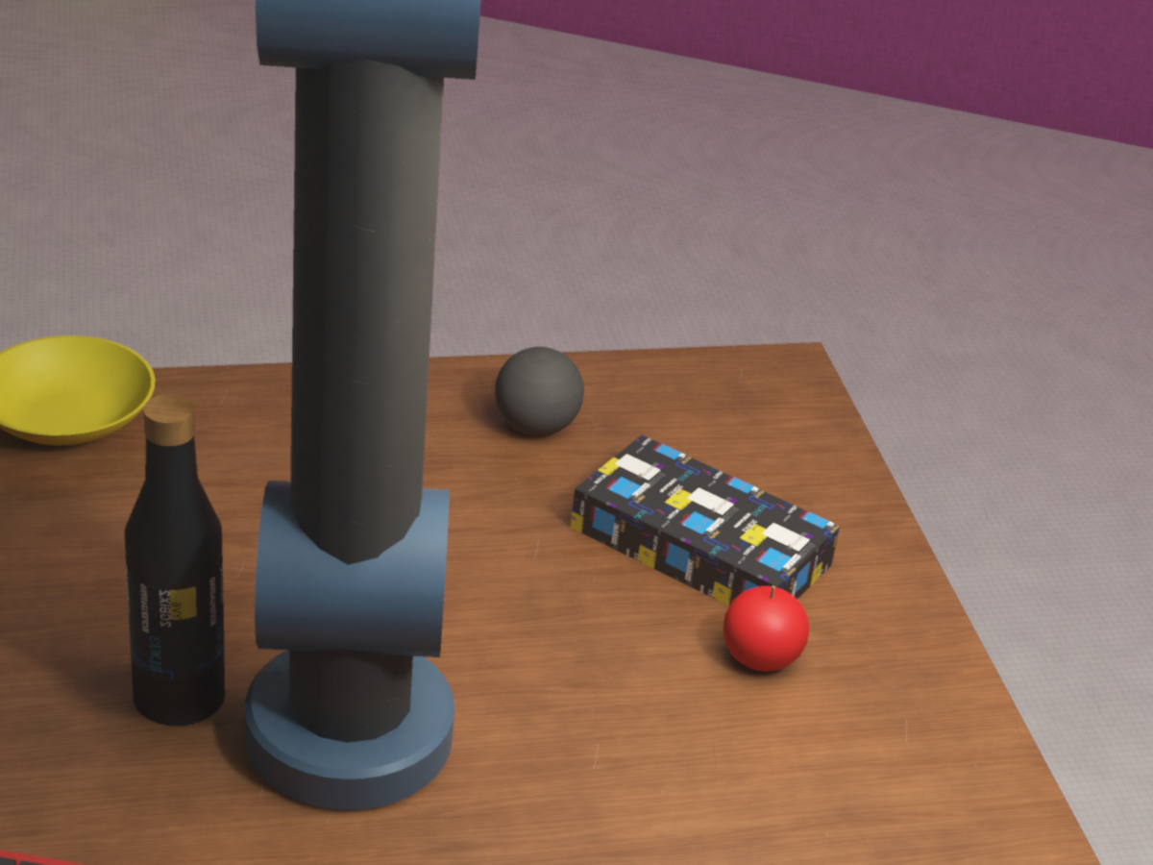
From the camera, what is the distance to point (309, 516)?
1.198 meters

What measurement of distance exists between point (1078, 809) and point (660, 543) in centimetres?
106.1

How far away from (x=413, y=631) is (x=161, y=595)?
0.553ft

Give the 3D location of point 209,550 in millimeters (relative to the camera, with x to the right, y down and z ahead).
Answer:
(-226, 73, 1265)

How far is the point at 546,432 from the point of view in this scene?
1608 mm

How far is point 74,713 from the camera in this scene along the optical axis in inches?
52.50

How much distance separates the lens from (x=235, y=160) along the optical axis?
11.287 feet

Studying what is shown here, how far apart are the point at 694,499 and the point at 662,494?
0.078 ft

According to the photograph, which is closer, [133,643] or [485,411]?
[133,643]

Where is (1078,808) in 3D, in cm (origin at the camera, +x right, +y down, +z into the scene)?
(57.6, 43.2, 235.0)

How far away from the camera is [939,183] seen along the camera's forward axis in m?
3.590

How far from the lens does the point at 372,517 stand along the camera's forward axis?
118.9cm

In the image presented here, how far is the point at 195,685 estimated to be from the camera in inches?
51.86

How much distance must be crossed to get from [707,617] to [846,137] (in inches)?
93.14

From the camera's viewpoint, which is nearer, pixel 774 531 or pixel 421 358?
pixel 421 358

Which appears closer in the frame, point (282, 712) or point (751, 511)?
point (282, 712)

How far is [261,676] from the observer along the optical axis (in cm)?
132.7
